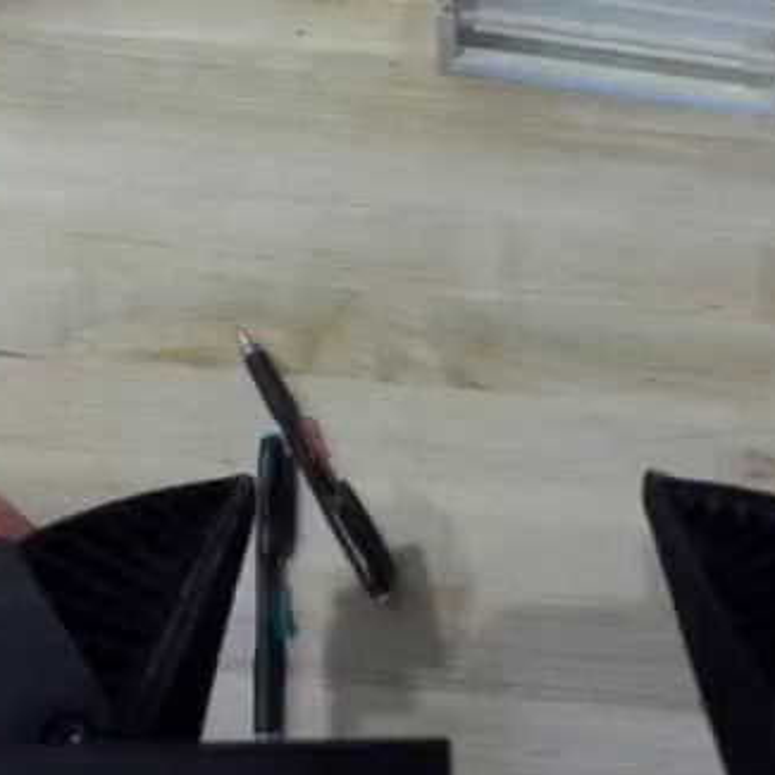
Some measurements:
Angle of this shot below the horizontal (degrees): 72
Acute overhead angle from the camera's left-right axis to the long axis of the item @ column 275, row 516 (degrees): 89
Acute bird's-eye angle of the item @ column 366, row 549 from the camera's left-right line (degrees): 61
